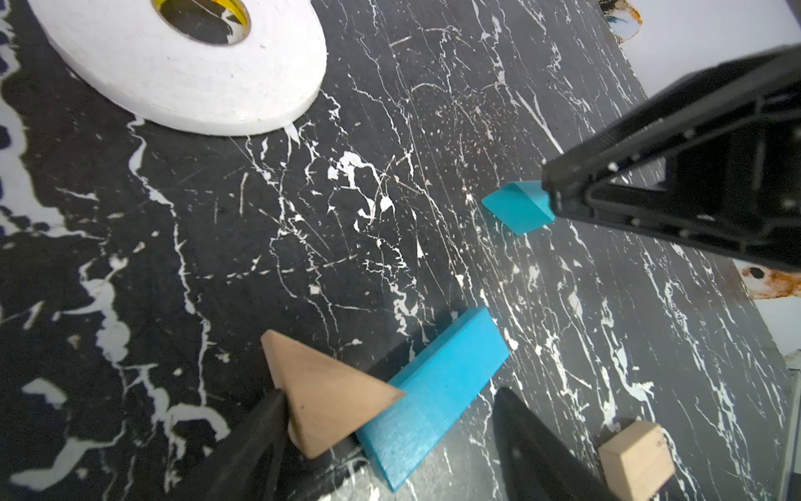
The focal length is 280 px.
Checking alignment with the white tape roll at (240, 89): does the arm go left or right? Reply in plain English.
For alignment with the white tape roll, the direction of travel is left.
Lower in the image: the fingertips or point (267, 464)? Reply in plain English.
Point (267, 464) is lower in the image.
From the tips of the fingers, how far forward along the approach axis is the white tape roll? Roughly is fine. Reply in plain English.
The white tape roll lies ahead of the gripper tips, along the gripper axis, by 3 inches.
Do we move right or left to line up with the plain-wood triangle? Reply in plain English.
From the hand's current position, the plain-wood triangle is to the left.
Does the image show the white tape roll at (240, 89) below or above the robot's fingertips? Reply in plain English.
In the image, the white tape roll at (240, 89) is above the robot's fingertips.
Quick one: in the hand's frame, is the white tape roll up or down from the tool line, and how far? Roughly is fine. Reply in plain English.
The tool-frame vertical offset from the gripper line to the white tape roll comes out to 4 inches up.
